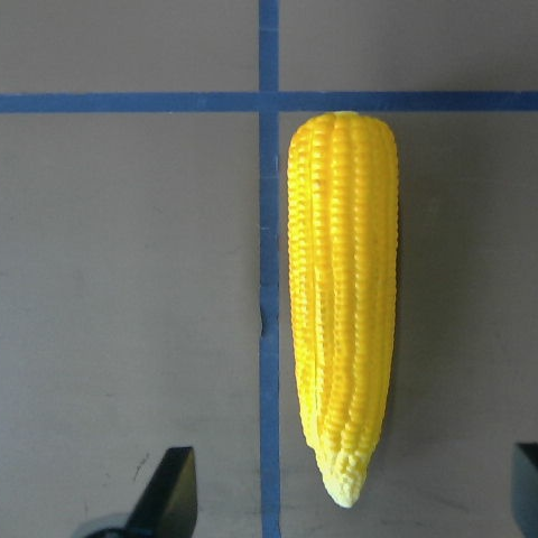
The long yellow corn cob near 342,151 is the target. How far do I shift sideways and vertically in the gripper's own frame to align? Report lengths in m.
The gripper should go 0.002 metres to the right and 0.102 metres up.
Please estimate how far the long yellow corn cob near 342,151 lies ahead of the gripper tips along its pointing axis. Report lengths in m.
0.072 metres ahead.
